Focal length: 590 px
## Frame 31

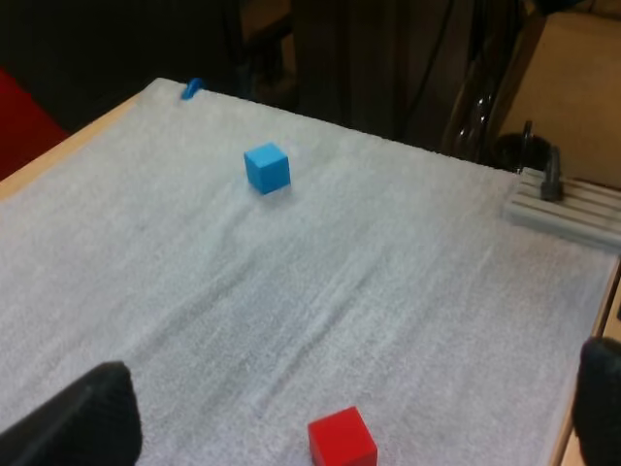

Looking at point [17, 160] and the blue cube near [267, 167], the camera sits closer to the blue cube near [267, 167].
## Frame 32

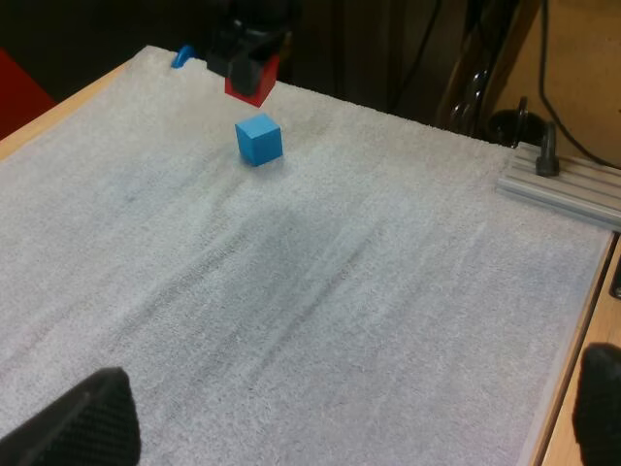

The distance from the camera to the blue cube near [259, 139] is 56.1 centimetres.
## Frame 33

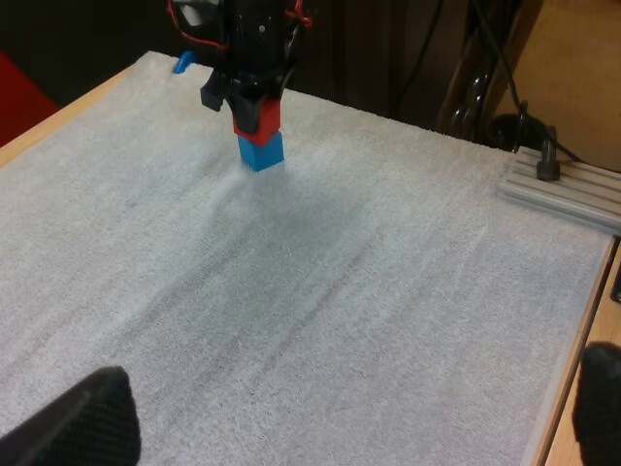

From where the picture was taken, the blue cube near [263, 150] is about 56.3 centimetres away.
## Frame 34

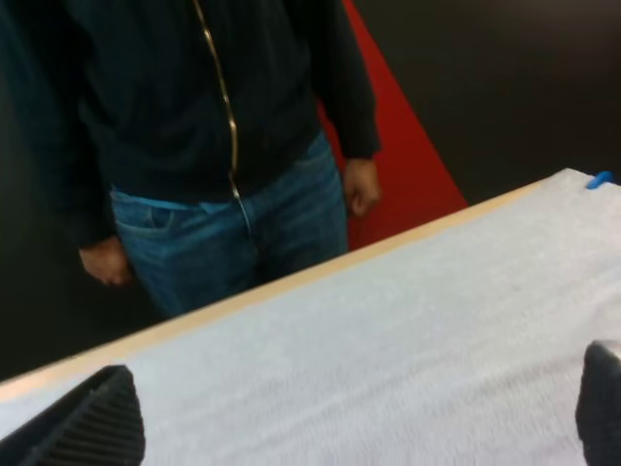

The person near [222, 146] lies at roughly 83.4 centimetres from the camera.
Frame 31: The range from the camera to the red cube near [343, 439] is 34.4 centimetres.
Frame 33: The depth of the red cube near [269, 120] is 51.7 centimetres.
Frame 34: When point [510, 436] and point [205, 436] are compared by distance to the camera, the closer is point [510, 436].
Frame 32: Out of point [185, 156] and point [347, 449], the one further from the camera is point [185, 156].
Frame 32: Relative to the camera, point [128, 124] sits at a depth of 62.6 centimetres.
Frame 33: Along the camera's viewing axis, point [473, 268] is 48.0 centimetres out.
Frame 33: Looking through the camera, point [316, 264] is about 48.5 centimetres away.
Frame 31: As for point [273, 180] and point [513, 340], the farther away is point [273, 180].
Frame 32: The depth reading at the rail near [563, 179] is 54.7 centimetres.
